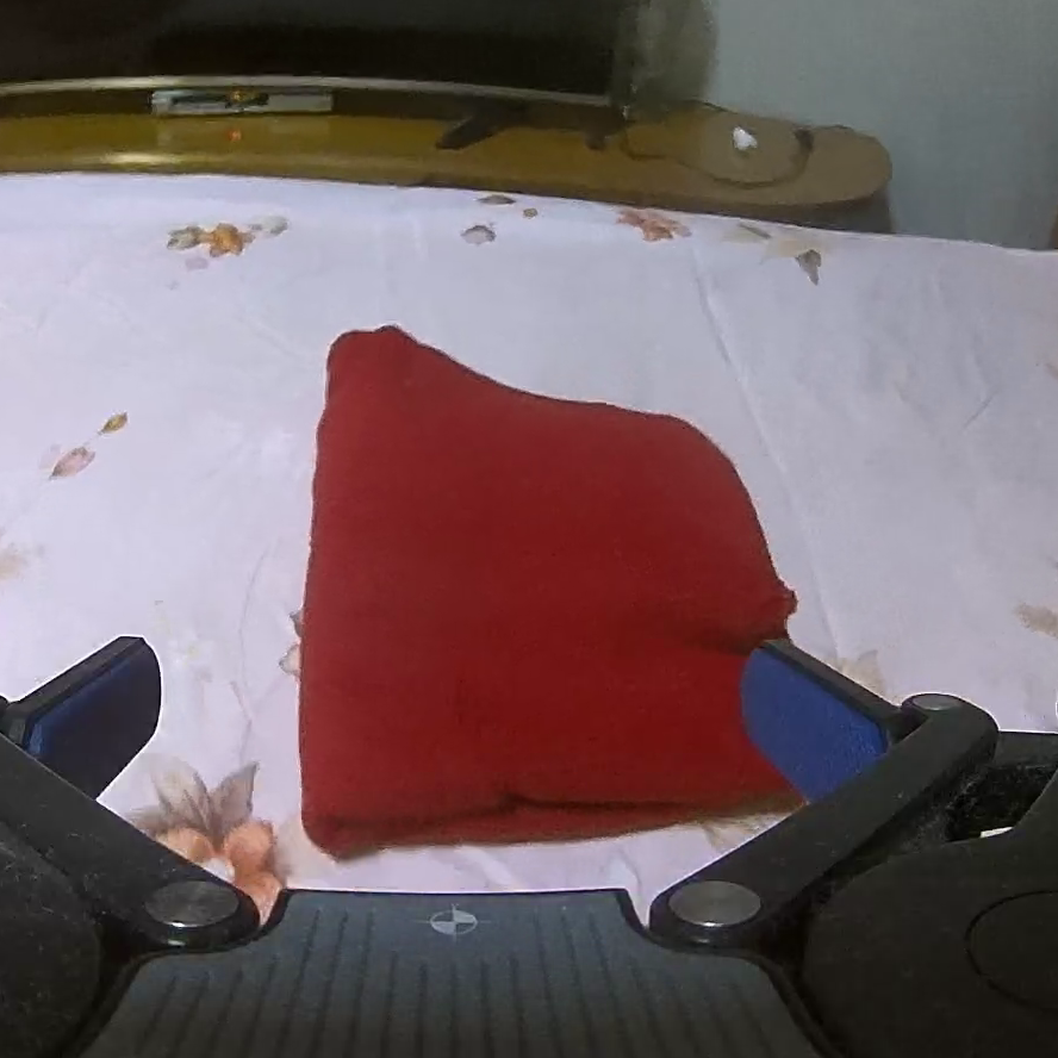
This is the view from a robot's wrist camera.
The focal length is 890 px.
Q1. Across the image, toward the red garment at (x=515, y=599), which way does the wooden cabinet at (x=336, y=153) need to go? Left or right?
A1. right

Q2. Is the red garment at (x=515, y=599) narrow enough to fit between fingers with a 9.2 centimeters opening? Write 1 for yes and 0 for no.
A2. 0

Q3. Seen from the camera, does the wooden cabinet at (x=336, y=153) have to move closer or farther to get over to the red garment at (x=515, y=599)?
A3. closer

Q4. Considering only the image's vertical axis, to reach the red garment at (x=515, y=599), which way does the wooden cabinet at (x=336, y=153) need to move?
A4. down

